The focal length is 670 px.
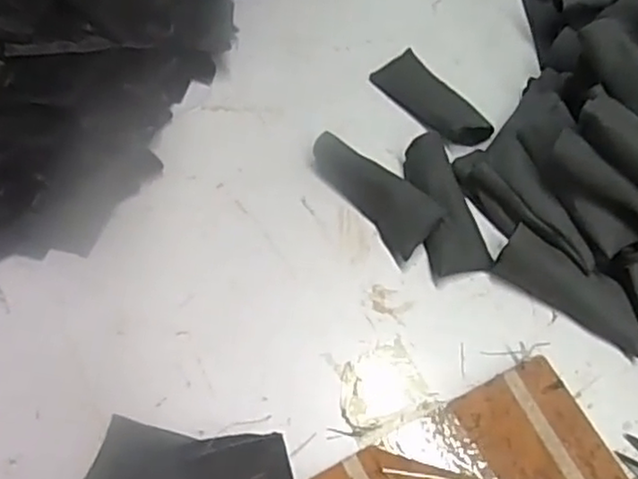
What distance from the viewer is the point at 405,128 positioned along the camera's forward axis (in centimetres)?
51.7

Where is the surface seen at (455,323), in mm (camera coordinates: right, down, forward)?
(89, 54, 433)

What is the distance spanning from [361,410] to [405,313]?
7.0 centimetres

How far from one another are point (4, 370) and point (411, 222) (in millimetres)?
271

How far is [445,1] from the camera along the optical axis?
591mm

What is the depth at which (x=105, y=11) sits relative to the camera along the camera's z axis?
51.2cm

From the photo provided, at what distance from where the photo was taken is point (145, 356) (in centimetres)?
43.1

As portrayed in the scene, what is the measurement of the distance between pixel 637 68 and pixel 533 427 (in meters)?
0.230

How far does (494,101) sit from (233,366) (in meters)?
0.283

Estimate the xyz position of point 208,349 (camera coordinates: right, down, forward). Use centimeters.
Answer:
(-6.8, 6.9, 43.3)

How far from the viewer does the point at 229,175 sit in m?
0.501

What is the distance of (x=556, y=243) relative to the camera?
426 mm

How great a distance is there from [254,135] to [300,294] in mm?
142

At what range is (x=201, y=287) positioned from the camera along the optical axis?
1.492ft

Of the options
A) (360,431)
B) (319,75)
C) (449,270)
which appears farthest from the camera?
(319,75)

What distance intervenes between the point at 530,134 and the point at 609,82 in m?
0.060

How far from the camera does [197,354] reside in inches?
16.97

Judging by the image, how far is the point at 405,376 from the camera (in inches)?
16.44

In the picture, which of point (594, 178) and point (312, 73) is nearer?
point (594, 178)

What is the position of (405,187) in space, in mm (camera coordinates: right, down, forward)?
(59, -35, 451)

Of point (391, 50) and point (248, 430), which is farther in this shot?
point (391, 50)

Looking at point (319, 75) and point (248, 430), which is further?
point (319, 75)

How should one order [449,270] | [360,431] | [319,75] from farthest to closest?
[319,75]
[449,270]
[360,431]
